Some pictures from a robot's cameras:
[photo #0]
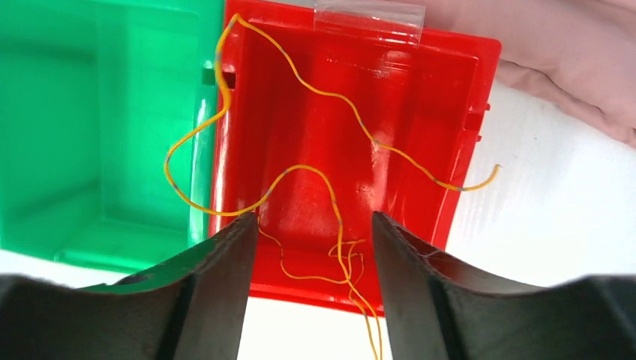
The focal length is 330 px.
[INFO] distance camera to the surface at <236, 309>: 0.110 metres
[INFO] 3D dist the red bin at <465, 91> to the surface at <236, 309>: 0.131 metres
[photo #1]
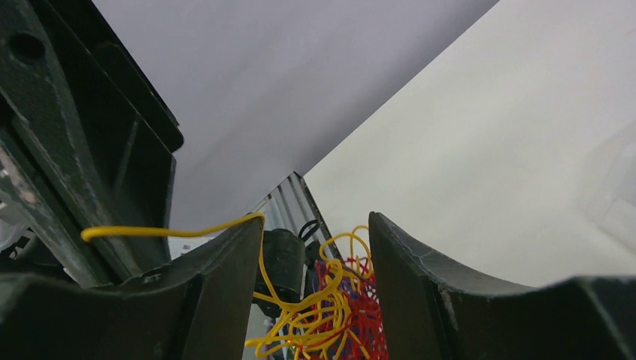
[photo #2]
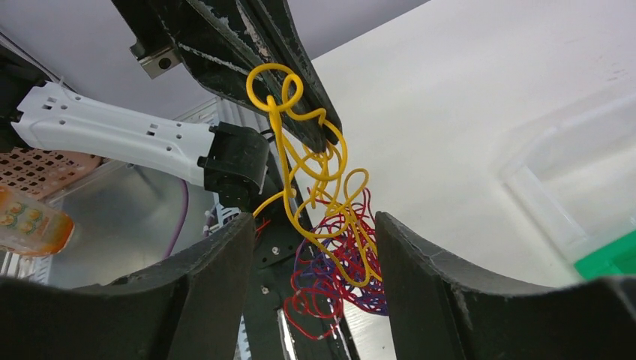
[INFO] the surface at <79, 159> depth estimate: 0.653 metres
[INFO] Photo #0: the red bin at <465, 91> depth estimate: 0.145 metres
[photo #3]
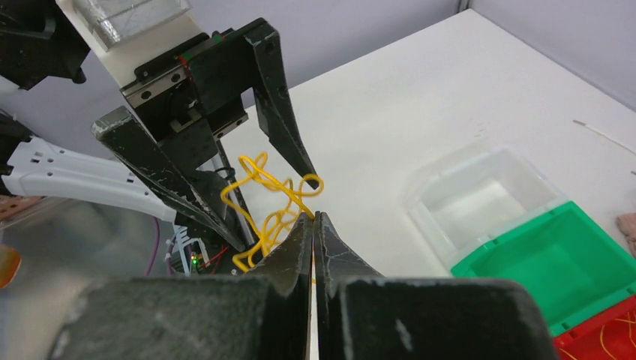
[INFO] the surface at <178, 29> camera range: 0.174 metres
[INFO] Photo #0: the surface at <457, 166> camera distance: 0.151 metres
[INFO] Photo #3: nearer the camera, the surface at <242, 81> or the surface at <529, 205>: the surface at <242, 81>
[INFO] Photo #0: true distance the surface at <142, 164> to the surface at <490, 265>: 0.272 metres
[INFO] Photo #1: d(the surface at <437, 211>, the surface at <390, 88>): 0.336 metres
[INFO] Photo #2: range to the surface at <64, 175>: 0.664 metres
